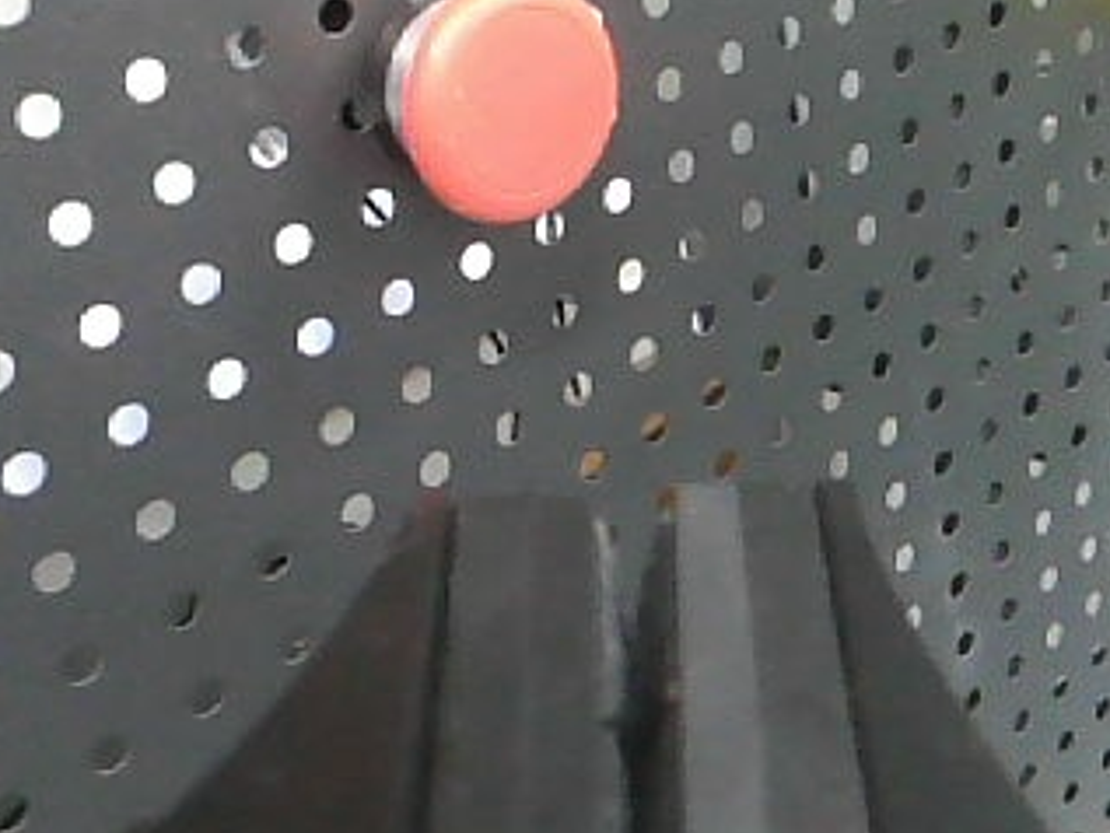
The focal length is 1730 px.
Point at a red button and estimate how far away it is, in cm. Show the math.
Location: (502, 71)
Edges: (412, 156), (609, 35)
Size in pixels = sqrt((609 - 412)**2 + (156 - 35)**2) = 231 px
True size ~ 3.5 cm
Distance from the camera = focal length * true size / size in pixels = 1730 * 3.5 / 231 = 26.2 cm
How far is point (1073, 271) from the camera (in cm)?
41.3
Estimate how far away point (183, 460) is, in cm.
26.3
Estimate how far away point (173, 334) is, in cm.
25.9
